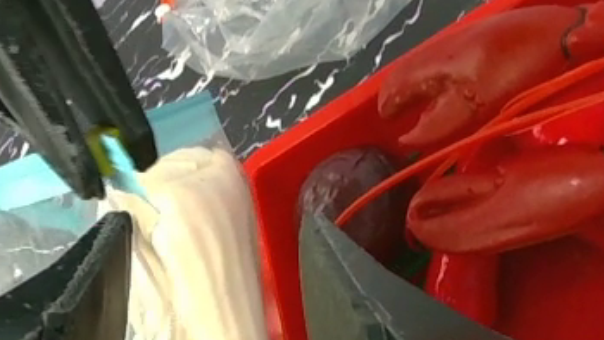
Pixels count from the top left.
Along where the gripper points, the separation between its tips and the red lobster near [597, 123] is 0.07 meters.
The side-to-side move that centers the gripper on the red lobster near [597, 123] is 0.13 meters to the right.
